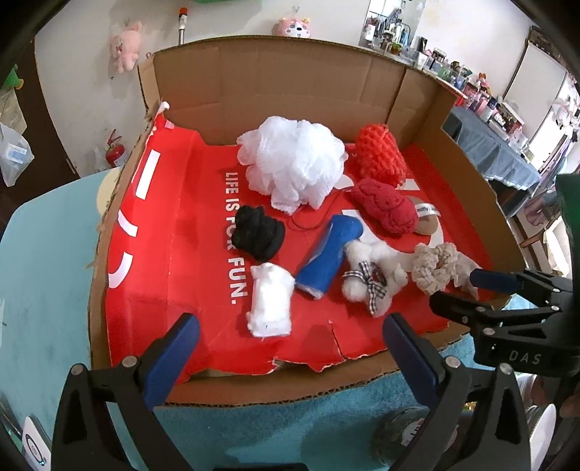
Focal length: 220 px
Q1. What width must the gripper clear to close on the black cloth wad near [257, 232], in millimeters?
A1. About 39mm.

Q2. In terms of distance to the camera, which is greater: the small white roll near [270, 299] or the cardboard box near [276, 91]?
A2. The cardboard box.

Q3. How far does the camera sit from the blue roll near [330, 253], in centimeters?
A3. About 16.6cm.

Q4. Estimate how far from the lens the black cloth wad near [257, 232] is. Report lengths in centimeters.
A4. About 15.7cm.

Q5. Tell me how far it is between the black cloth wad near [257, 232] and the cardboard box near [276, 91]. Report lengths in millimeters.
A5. About 166mm.

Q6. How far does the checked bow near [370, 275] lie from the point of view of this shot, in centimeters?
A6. About 15.5cm.

